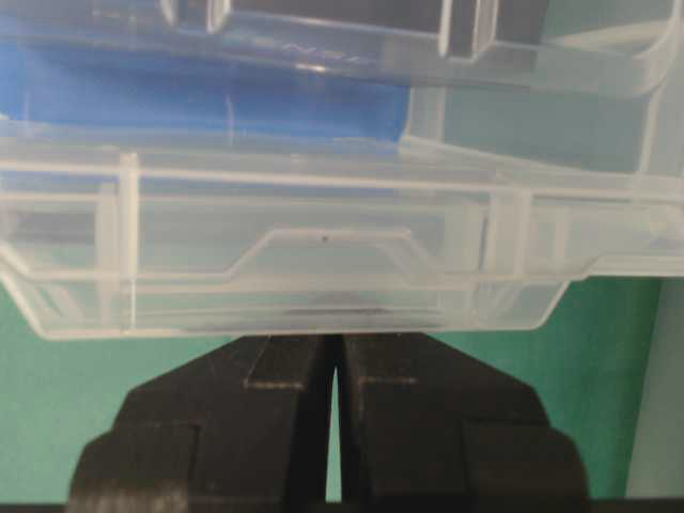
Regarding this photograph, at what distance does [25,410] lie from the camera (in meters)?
0.297

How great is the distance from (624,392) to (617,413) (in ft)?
0.038

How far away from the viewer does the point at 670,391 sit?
1.185 feet

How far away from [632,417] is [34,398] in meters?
0.298

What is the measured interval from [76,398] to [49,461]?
3.1 centimetres

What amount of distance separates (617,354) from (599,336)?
1.6cm

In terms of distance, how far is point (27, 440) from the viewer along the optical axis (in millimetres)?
300

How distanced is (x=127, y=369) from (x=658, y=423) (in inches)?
10.72

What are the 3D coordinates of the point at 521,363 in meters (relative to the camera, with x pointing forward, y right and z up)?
(0.350, 0.092, -0.049)

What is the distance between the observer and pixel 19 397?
29.6 cm

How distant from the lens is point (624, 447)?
0.375m

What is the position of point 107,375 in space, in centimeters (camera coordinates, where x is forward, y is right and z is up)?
(30.2, -10.0, -4.8)

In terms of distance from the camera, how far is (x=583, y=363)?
357mm

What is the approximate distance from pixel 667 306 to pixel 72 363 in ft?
0.952

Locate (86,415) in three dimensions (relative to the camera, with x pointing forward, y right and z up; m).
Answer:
(0.304, -0.110, -0.065)

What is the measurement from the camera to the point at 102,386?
0.993 feet

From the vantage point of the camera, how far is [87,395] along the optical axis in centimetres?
30.2

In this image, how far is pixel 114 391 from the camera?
1.000 ft
